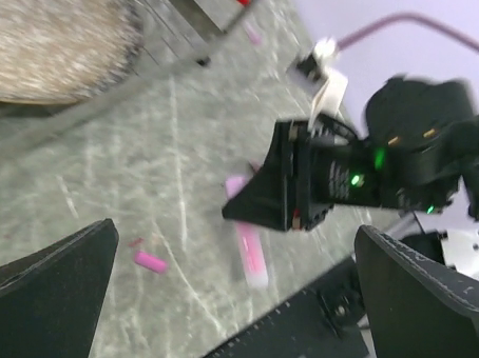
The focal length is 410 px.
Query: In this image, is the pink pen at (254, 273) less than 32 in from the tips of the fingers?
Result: yes
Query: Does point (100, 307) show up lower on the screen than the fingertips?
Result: yes
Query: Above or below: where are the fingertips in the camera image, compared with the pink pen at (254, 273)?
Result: above
